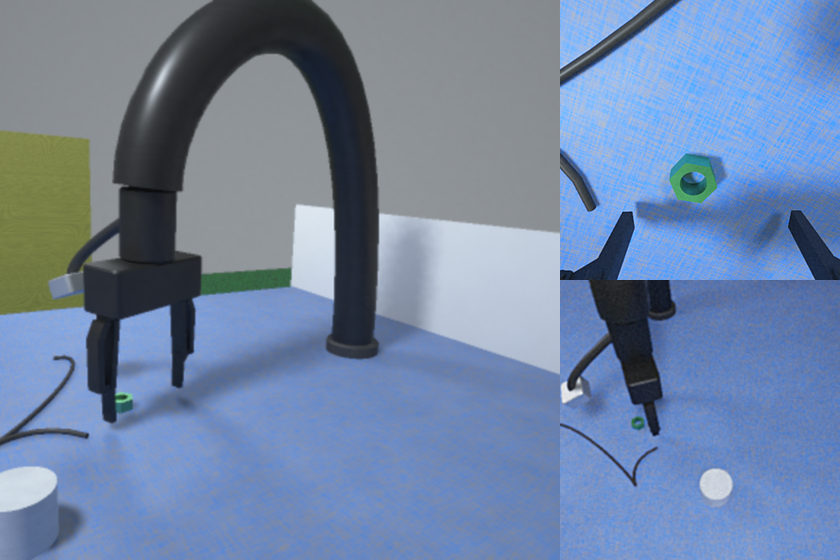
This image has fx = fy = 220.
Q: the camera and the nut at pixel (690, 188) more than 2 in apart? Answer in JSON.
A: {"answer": true}
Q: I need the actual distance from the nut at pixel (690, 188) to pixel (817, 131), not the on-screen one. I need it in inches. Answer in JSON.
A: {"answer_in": 3.4}
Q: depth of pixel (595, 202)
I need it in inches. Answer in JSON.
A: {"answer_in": 5.9}
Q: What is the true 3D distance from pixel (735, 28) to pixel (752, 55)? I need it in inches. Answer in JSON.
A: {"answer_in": 0.7}
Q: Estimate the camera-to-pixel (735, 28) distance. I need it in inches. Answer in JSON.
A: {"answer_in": 4.5}
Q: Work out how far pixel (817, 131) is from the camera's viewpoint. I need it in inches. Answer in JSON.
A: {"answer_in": 5.4}
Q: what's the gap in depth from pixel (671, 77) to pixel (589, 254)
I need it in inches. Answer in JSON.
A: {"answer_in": 1.8}
